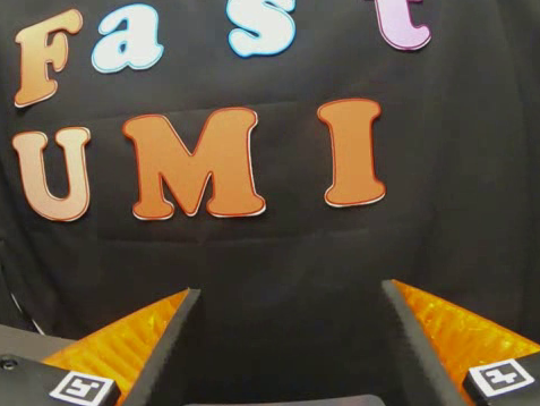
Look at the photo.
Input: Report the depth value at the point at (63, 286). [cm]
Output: around 106.5 cm
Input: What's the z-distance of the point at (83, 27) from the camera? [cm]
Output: around 92.7 cm
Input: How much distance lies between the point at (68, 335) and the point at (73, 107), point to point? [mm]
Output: around 953 mm
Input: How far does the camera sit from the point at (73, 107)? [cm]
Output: around 95.5 cm
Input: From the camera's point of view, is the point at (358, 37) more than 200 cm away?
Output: no
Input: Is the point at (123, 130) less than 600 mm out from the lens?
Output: no
